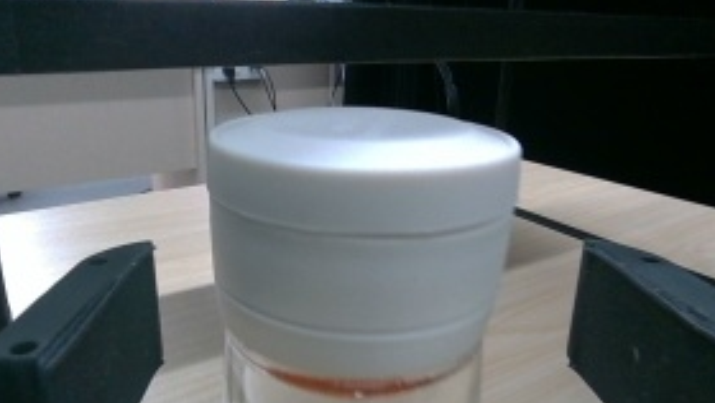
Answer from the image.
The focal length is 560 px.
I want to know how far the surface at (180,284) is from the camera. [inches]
About 11.9 in.
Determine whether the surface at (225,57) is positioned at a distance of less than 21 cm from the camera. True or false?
True.
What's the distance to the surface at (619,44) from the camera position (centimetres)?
About 20.7 cm.
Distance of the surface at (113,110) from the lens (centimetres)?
About 134.8 cm.
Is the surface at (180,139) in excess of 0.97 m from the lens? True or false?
True.
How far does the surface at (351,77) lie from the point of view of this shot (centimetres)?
About 184.5 cm.
